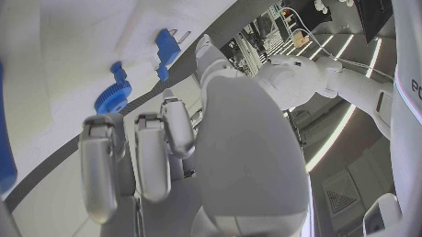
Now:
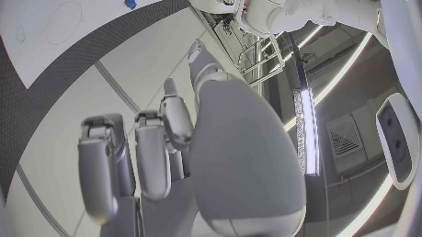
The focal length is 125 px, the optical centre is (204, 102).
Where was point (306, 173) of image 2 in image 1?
out of view
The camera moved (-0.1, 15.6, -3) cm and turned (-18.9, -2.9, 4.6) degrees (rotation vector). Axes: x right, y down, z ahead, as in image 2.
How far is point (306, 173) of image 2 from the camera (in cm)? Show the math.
In image 1: out of view, so can't triangulate
Depth ~ 44.0 cm
